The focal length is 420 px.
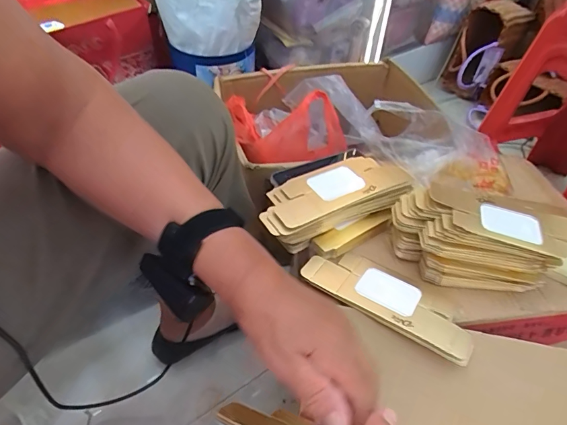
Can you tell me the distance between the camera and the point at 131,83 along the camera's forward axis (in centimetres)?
45.7

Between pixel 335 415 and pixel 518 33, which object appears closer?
pixel 335 415

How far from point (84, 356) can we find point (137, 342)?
9.6 cm

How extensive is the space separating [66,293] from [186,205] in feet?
0.586

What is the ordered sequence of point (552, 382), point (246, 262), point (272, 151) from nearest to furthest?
point (246, 262) → point (552, 382) → point (272, 151)

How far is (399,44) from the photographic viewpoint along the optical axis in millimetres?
1384

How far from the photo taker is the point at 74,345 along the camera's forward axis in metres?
0.782

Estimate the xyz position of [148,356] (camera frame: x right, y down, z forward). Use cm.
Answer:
(-24.8, 26.5, 77.5)

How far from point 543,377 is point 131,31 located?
98.1 cm

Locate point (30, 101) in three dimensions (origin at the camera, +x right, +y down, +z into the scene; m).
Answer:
(-0.179, -0.078, 0.295)

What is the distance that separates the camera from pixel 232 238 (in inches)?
13.57

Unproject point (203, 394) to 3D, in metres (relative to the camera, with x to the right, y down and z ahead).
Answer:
(-0.136, 0.310, 0.715)

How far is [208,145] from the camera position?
0.458m

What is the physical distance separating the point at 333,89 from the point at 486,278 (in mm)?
443

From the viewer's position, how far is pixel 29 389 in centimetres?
66.2

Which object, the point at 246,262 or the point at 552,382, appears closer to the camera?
the point at 246,262

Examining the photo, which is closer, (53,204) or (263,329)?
(263,329)

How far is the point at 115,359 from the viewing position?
0.774m

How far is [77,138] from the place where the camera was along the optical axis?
1.087ft

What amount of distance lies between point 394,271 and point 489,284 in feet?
0.380

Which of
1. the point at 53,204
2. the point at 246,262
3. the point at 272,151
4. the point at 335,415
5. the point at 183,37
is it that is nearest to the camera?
the point at 335,415

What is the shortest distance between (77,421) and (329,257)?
514 mm

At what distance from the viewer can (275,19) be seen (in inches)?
42.84
